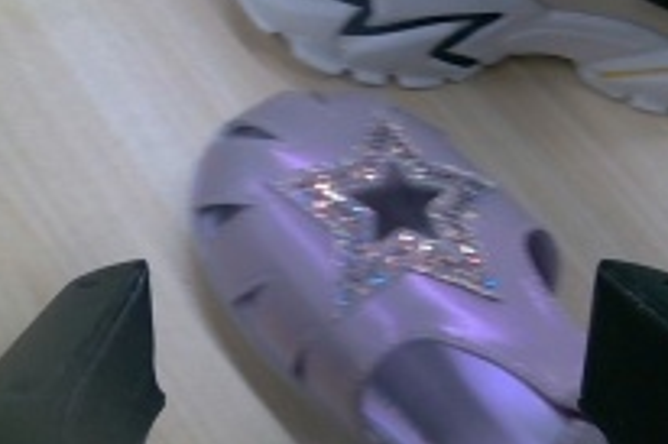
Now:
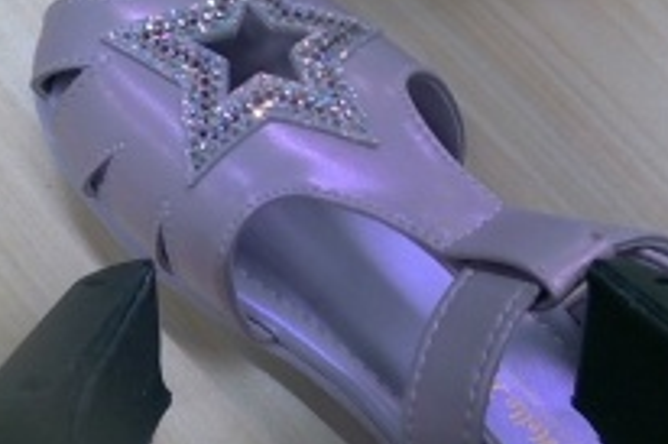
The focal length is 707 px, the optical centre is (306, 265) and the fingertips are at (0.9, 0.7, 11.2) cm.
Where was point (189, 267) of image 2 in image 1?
[323, 383]
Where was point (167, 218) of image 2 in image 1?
[311, 342]
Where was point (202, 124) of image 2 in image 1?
[350, 268]
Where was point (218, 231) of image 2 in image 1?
[358, 361]
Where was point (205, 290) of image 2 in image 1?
[334, 402]
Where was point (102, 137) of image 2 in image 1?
[258, 266]
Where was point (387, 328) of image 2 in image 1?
out of view
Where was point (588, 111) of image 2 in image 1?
[661, 244]
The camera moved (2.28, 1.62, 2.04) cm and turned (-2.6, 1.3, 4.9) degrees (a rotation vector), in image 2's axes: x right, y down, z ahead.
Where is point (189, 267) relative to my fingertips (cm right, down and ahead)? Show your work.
Match in image 1: (323, 383)
Lens distortion: small
Corrected for the turn = (323, 383) rotated by (2.6, -1.3, -4.9) degrees = (315, 349)
Disparity in x = 315 - 189 = 126 px
Pixels from centre = 315 - 306 = 9 px
Depth = (focal length · move right - pixels from centre · move ahead) / disparity = (707 · 2.28 - 9 · 2.04) / 126 = (1611.96 - 18.36) / 126 = 1593.6 / 126 = 12.6 cm
Right of the camera = (x - centre x) · depth / focal length = (189 - 306) · 12.6 / 707 = -2.1 cm
Down from the camera = (y - centre y) · depth / focal length = (267 - 265) · 12.6 / 707 = 0.0 cm
Offset = (right, down, depth) - fingertips = (-2.1, 0.0, 12.6) - (0.9, 0.7, 11.2) = (-3.0, -0.7, 1.4) cm
Between the fingers? maybe
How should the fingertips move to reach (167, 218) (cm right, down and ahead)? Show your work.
Match in image 1: (311, 342)
Lens distortion: small
Corrected for the turn = (311, 342) rotated by (2.6, -1.3, -4.9) degrees = (300, 310)
Disparity in x = 300 - 167 = 133 px
Pixels from centre = 300 - 306 = -6 px
Depth = (focal length · move right - pixels from centre · move ahead) / disparity = (707 · 2.28 - (-6) · 2.04) / 133 = (1611.96 - (-12.24)) / 133 = 1624.2 / 133 = 12.2 cm
Right of the camera = (x - centre x) · depth / focal length = (167 - 306) · 12.2 / 707 = -2.4 cm
Down from the camera = (y - centre y) · depth / focal length = (218 - 265) · 12.2 / 707 = -0.8 cm
Offset = (right, down, depth) - fingertips = (-2.4, -0.8, 12.2) - (0.9, 0.7, 11.2) = (-3.3, -1.5, 1.0) cm
Between the fingers? maybe
